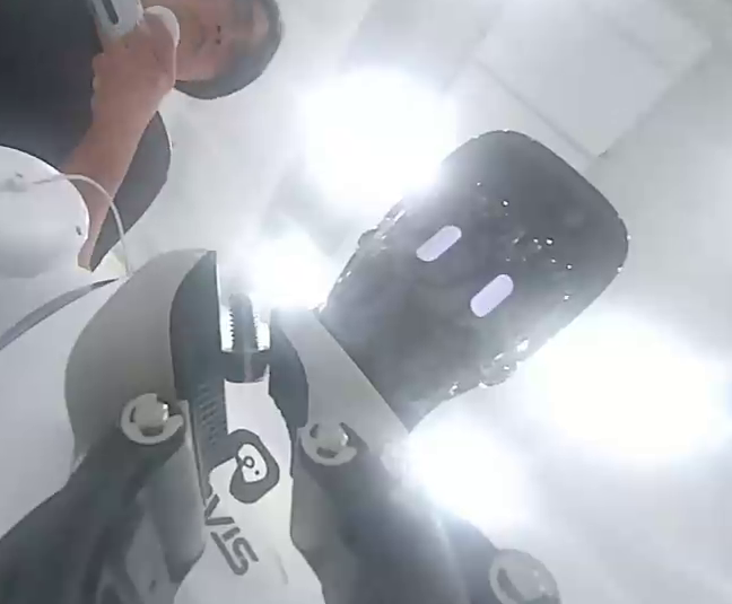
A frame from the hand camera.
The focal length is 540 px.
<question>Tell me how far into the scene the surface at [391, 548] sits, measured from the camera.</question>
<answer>7.6 centimetres</answer>
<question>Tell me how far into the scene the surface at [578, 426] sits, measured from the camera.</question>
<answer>352.5 centimetres</answer>
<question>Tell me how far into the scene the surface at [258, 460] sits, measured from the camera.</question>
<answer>24.8 centimetres</answer>
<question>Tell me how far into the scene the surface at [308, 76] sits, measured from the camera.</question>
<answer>393.6 centimetres</answer>
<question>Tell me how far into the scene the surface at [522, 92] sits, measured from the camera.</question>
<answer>316.6 centimetres</answer>
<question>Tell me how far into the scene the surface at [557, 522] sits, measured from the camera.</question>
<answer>376.1 centimetres</answer>
